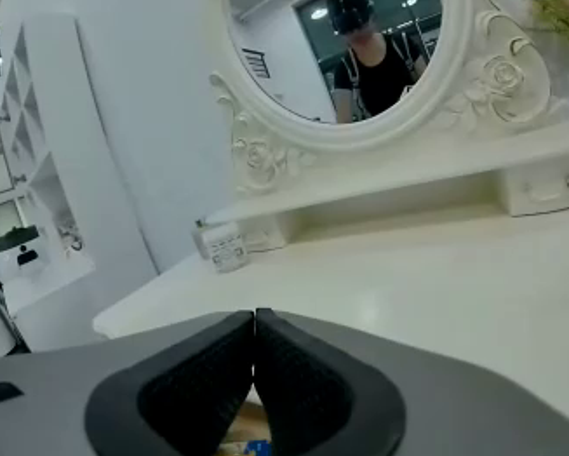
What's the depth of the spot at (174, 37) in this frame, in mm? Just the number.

575

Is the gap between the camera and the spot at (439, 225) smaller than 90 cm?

Yes.

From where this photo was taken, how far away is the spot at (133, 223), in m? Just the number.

1.002

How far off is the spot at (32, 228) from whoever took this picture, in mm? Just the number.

1517

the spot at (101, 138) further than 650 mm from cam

Yes.

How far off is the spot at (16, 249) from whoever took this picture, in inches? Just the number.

55.5

